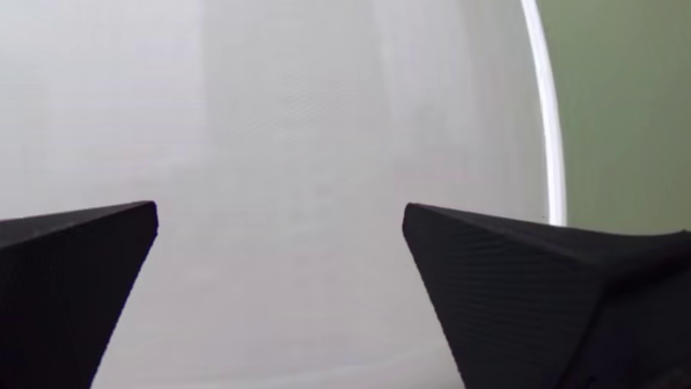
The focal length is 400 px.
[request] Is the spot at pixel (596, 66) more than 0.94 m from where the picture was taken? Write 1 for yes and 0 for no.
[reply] 0
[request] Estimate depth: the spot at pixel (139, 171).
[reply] Around 0.472 m.
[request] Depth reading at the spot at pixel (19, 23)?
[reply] It's roughly 0.402 m from the lens.
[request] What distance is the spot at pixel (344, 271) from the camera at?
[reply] Close to 0.551 m.
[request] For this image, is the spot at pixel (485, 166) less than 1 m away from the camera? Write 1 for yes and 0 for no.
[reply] 1
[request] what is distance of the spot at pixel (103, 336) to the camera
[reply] Roughly 0.075 m from the viewpoint.
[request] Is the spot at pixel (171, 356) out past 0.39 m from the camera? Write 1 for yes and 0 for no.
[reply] 1
